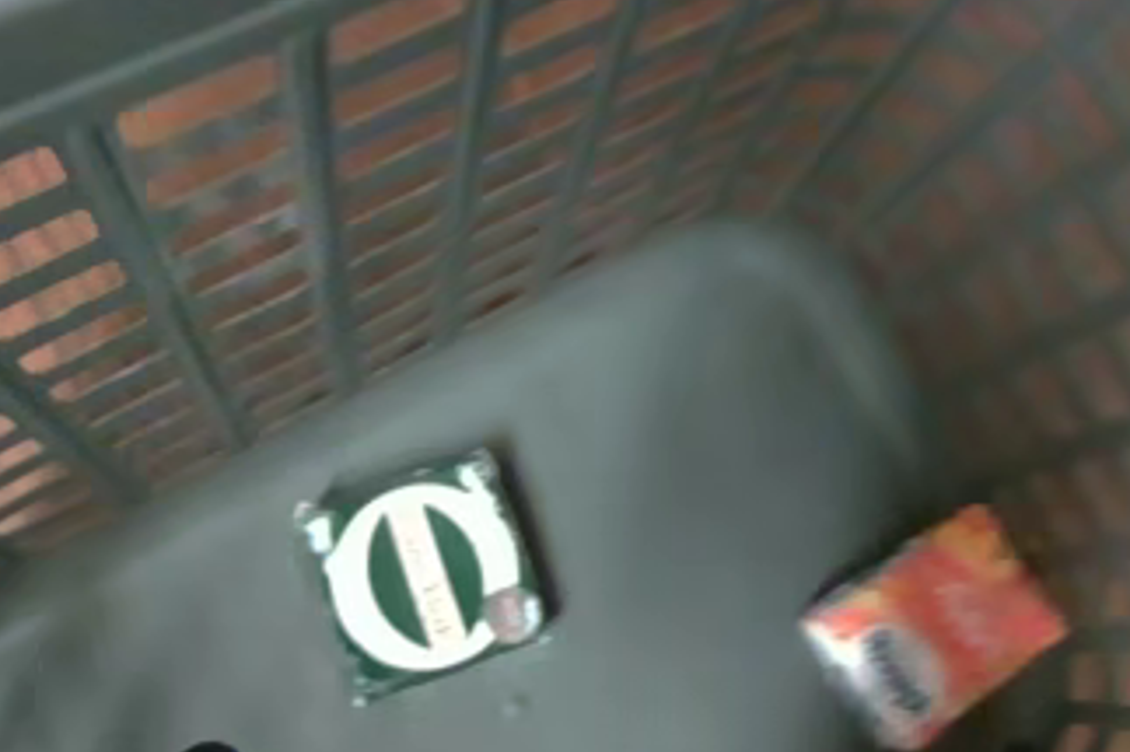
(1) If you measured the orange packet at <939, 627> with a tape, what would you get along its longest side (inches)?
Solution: 2.9
